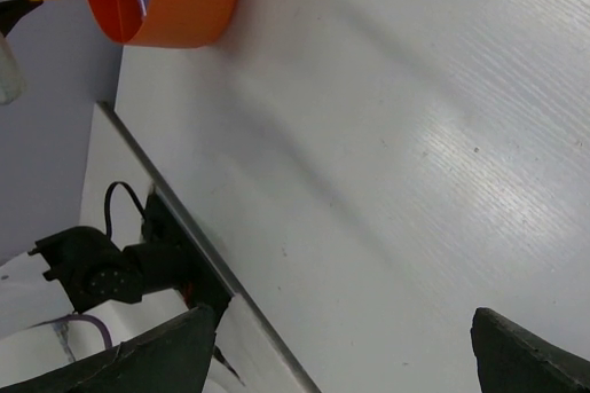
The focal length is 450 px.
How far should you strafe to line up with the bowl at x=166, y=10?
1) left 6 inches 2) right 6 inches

1

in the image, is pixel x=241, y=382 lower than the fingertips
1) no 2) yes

2

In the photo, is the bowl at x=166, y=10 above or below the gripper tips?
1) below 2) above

2

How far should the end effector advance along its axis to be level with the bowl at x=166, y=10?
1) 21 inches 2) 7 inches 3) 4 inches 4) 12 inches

4

